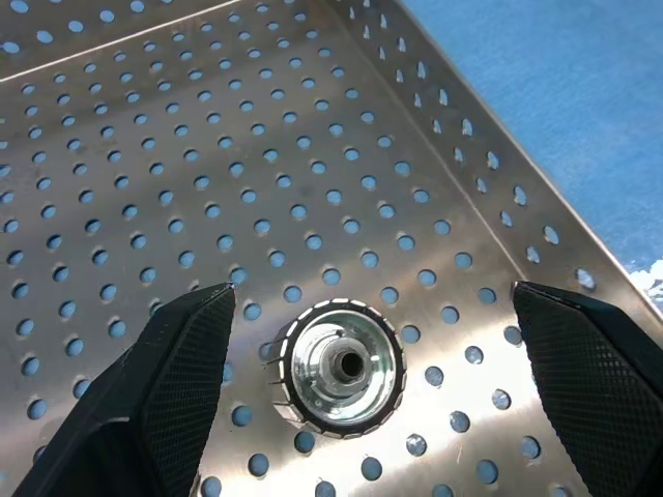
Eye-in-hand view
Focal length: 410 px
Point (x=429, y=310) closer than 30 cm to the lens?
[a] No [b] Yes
b
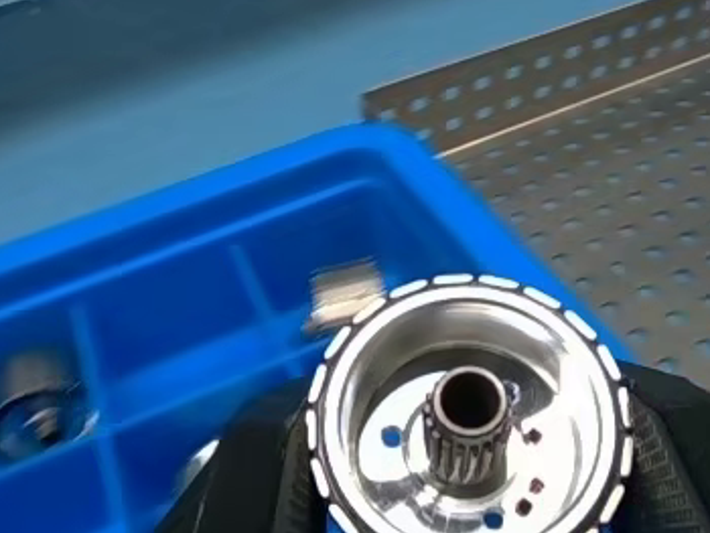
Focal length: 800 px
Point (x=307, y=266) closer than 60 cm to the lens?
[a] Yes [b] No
a
